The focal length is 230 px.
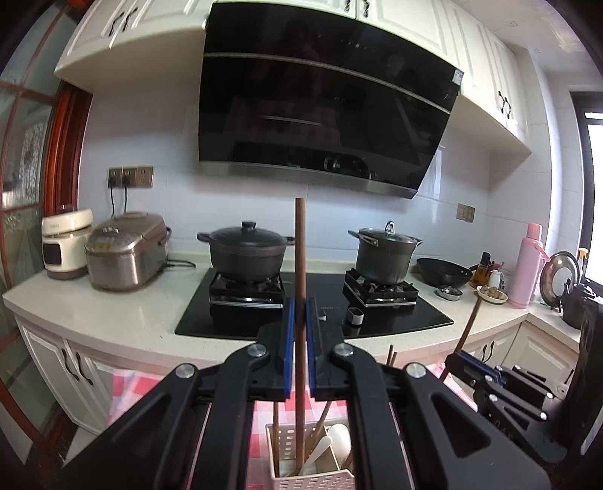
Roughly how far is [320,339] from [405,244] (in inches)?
26.51

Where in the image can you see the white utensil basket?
(312, 479)

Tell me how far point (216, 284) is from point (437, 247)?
45.27 inches

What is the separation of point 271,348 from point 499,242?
1.61m

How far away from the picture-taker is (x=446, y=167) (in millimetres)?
1046

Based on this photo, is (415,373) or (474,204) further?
(474,204)

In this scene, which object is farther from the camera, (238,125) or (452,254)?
(452,254)

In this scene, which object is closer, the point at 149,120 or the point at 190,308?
the point at 190,308

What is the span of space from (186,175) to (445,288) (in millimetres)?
1194

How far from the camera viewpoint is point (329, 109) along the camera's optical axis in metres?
0.67

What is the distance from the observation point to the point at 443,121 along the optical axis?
686 millimetres

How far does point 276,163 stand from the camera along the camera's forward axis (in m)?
0.80

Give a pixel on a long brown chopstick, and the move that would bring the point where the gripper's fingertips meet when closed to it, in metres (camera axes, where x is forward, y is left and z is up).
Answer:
[300,264], offset (0.015, 0.000, 0.025)

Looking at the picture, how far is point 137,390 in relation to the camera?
34.5 centimetres

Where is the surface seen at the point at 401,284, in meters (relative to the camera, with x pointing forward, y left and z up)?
(0.756, -0.352, -0.127)

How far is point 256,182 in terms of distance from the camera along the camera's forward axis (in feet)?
3.00

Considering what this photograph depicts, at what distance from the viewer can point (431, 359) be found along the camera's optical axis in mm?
536

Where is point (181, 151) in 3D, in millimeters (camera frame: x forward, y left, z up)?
(821, 495, 403)

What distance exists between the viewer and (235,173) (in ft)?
2.65
